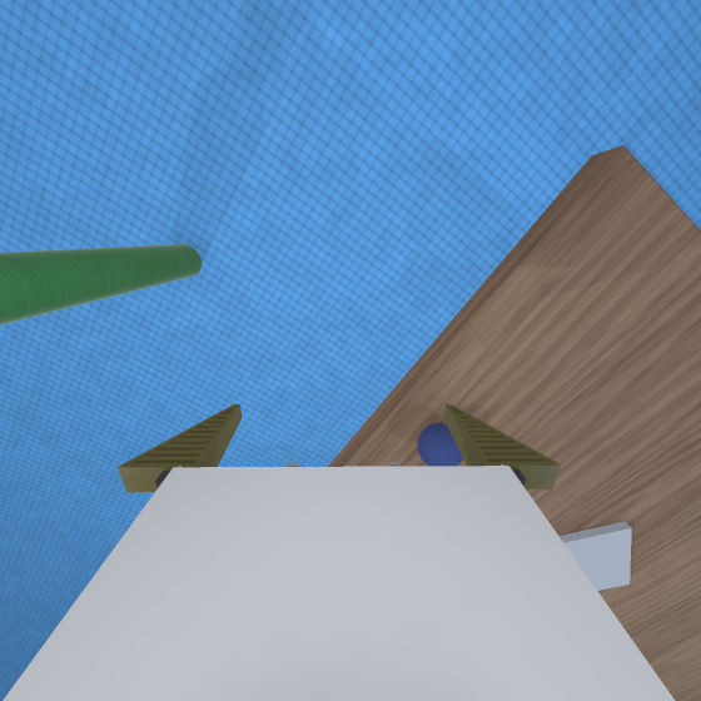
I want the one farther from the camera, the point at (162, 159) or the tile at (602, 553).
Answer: the point at (162, 159)
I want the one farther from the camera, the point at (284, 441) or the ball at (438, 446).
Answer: the point at (284, 441)
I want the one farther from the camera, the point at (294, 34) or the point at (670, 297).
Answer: the point at (294, 34)
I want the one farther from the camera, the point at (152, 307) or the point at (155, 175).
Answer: the point at (152, 307)
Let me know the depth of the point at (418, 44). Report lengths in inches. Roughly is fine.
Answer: roughly 26in
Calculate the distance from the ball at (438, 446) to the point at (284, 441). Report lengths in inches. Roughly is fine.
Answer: roughly 37in
